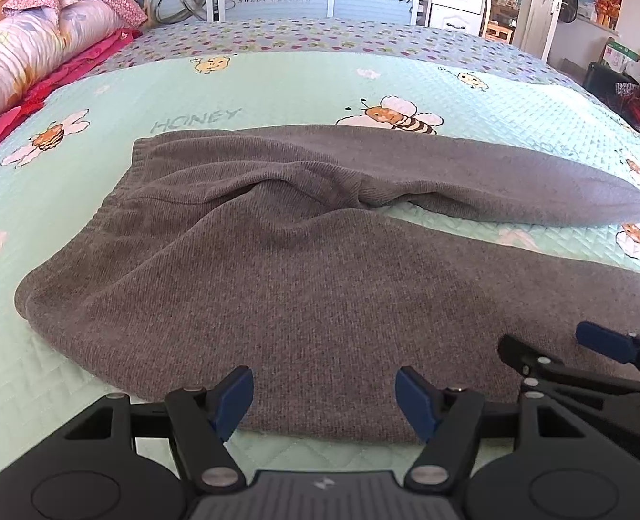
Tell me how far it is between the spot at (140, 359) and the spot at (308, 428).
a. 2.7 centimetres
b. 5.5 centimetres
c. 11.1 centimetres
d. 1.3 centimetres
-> c.
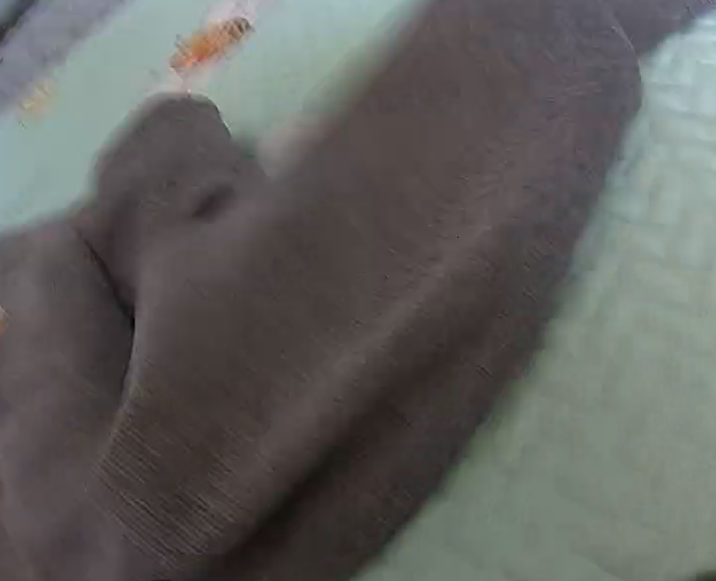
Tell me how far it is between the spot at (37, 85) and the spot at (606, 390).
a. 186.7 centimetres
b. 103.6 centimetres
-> b.
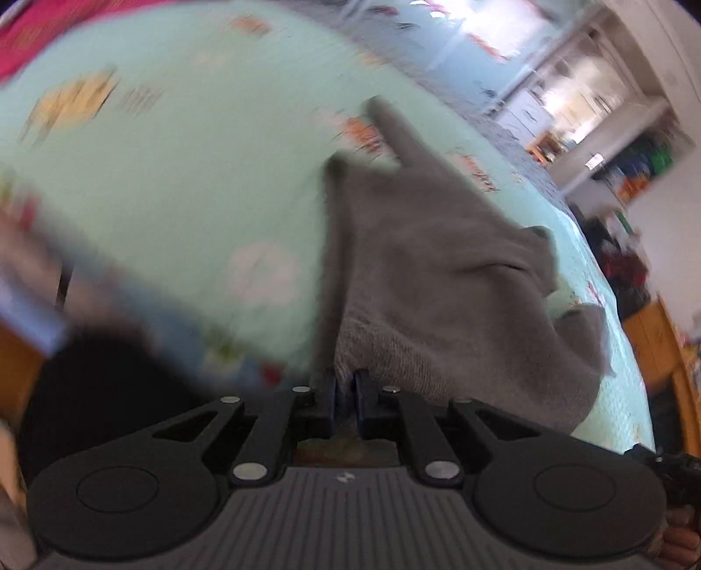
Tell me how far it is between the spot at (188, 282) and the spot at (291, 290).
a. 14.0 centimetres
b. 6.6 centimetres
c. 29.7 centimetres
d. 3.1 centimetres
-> b.
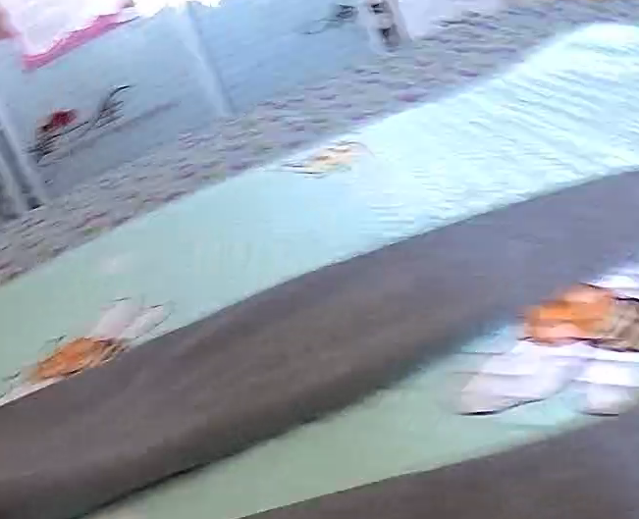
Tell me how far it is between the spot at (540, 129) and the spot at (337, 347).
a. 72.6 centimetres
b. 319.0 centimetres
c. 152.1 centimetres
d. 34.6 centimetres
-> d.
